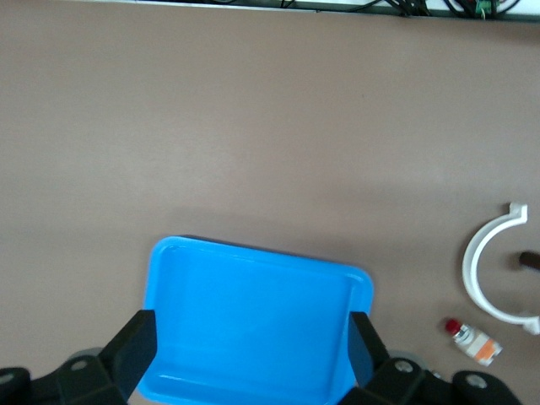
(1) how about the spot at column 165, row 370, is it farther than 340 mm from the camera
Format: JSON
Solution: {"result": true}
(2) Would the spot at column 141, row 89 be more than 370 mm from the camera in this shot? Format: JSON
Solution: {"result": true}
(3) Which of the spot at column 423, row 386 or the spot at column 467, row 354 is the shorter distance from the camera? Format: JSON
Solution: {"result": "spot at column 423, row 386"}
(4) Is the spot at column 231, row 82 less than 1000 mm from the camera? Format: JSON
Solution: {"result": true}
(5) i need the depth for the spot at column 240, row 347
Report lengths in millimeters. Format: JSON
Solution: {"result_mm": 517}
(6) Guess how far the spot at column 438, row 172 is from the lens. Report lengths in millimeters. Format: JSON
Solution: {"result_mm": 494}
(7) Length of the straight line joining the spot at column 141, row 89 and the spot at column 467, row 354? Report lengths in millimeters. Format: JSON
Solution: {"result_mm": 654}
